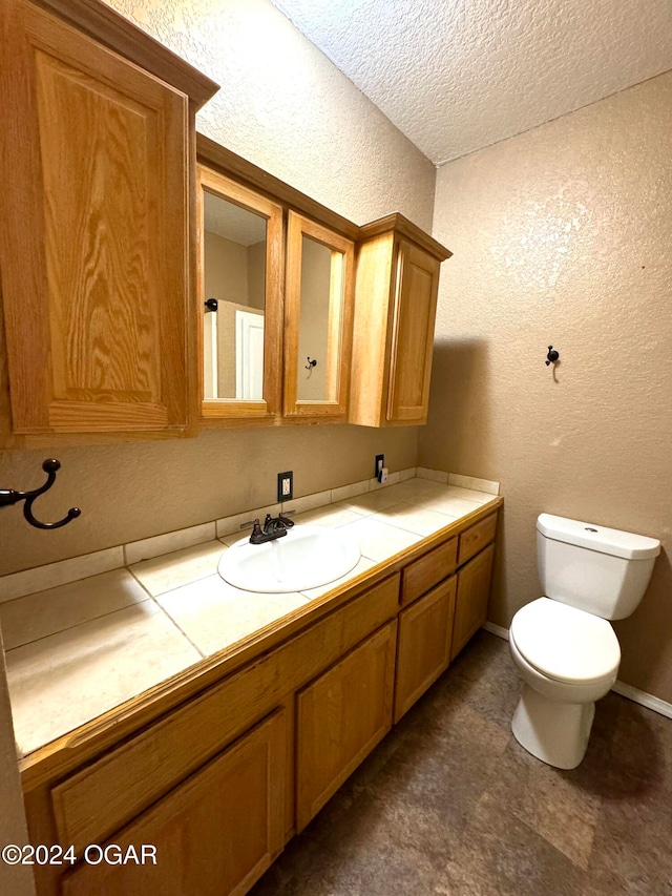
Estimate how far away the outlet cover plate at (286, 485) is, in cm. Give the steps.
Endpoints: (285, 471), (285, 502)
True span ≈ 13.0 cm
Span in pixels = 502 − 471 = 31 px
Focal length ≈ 350 px
Distance from the camera = focal length × true span / span in pixels = 350 × 13.0 / 31 = 146.8 cm
